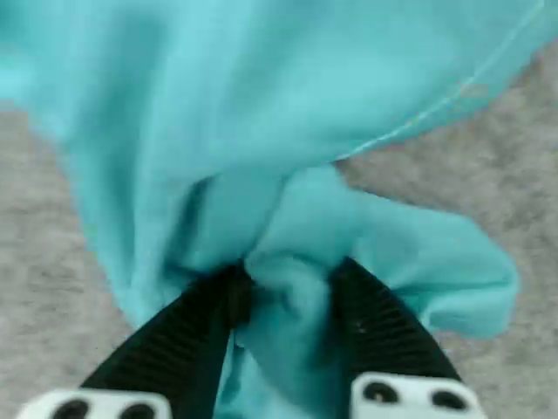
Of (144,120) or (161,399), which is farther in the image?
(144,120)

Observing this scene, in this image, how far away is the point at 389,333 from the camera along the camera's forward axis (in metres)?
0.09

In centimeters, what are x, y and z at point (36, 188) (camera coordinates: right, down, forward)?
(-6.6, -0.5, 11.2)

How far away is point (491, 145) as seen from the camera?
0.11 meters

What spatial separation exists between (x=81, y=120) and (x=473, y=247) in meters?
0.11

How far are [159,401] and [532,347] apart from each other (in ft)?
0.44

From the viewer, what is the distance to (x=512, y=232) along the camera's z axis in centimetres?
11.9

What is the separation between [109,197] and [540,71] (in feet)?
0.38

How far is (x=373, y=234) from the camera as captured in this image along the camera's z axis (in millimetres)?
112

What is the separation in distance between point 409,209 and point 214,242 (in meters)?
0.06

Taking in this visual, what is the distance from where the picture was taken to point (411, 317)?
9.5 cm

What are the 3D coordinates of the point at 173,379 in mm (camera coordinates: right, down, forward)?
(-20, 36, 82)

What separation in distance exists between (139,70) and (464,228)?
94 mm

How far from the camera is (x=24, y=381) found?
0.15 m

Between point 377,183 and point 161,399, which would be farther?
point 377,183

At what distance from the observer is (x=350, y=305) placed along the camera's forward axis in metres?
0.10

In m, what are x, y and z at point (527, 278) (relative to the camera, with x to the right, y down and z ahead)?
(0.082, 0.023, 0.127)

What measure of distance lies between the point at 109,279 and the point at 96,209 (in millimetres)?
26

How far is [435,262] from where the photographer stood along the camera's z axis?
113mm

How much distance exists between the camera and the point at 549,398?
0.16 m

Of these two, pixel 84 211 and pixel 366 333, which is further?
pixel 84 211
